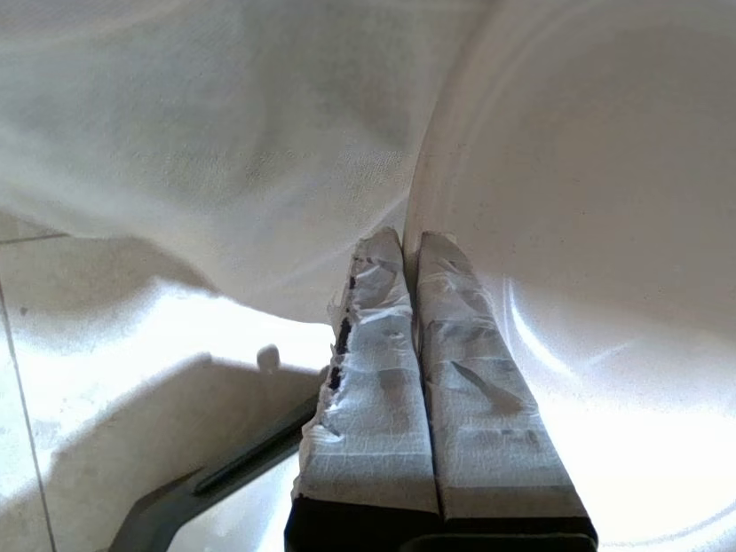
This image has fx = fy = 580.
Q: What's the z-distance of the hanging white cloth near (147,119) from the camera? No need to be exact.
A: Roughly 0.15 metres.
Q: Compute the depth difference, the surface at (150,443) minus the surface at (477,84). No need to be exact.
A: The surface at (150,443) is 0.47 metres farther back.
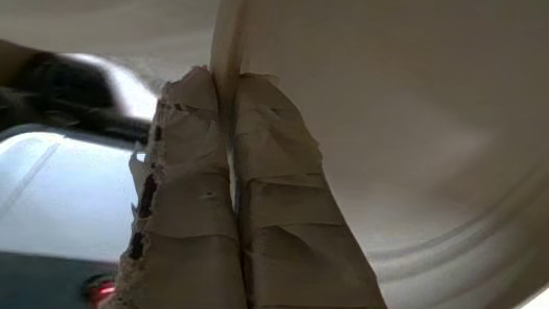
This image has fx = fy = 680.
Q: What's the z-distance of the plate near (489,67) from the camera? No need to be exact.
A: Roughly 0.21 metres.
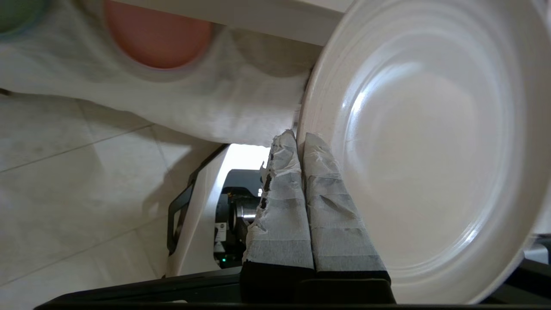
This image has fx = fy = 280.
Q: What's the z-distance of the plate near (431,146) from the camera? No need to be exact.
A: Roughly 0.18 metres.
